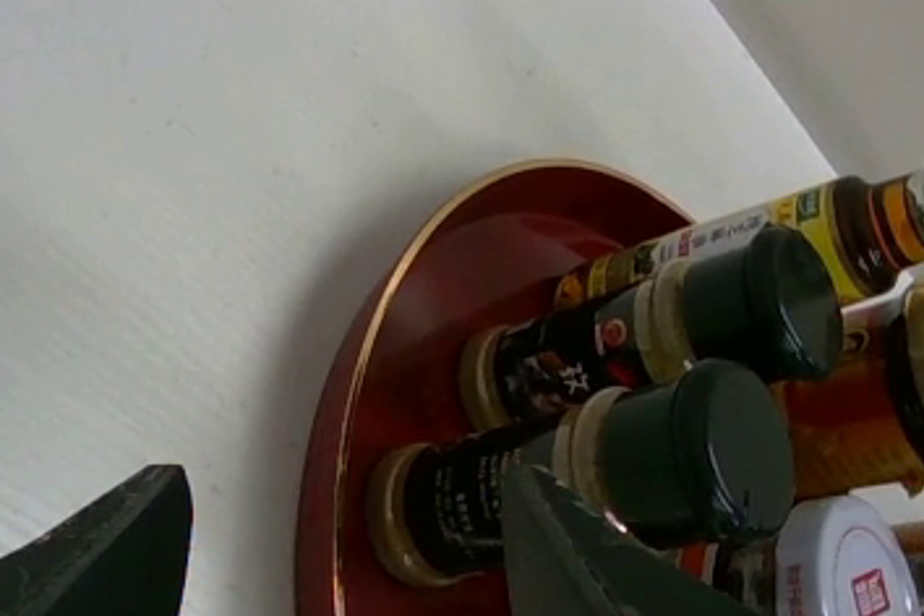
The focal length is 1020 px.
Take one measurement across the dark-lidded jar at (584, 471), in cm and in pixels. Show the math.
True size ≈ 10.6 cm
Edge pixels: (368, 505), (786, 440)
Size in pixels = sqrt((786 - 368)^2 + (505 - 440)^2) = 423 px
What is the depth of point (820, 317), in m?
0.256
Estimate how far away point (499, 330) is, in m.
0.315
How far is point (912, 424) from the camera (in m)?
0.302
